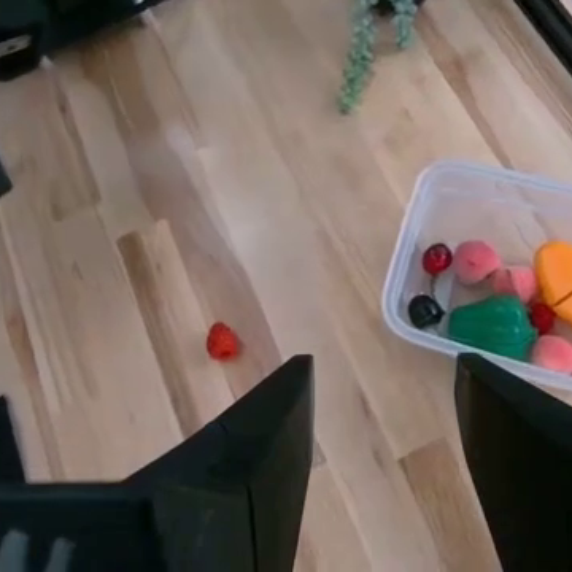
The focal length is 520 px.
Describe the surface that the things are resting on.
a light wood-plank surface

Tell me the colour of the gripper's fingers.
The gripper's fingers are black.

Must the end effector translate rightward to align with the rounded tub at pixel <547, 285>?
yes

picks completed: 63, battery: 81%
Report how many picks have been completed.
63 picks have been completed.

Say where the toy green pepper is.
in the clear plastic container

